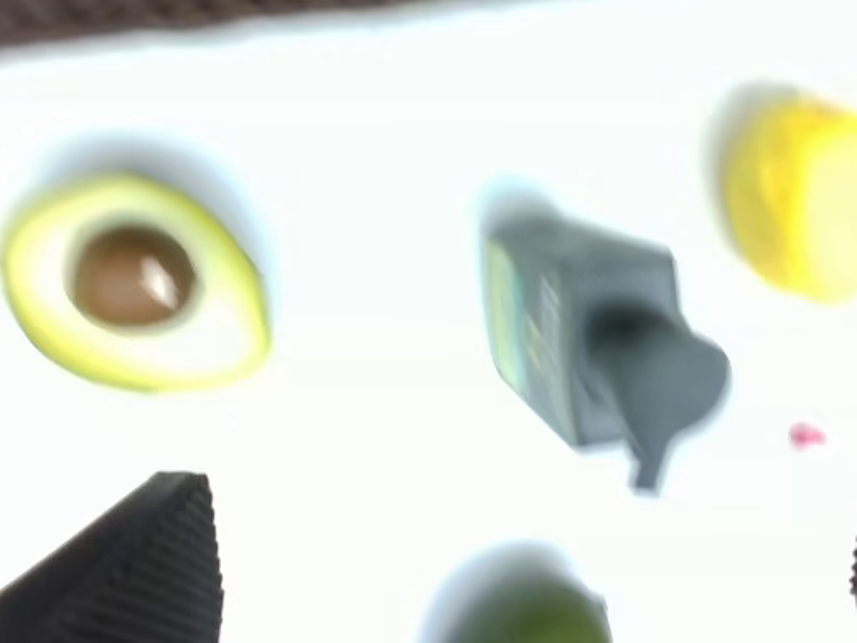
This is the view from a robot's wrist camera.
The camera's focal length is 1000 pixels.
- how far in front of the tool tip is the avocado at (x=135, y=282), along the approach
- Roughly 6.8 inches.
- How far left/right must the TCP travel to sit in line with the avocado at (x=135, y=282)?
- 4.5 inches left.
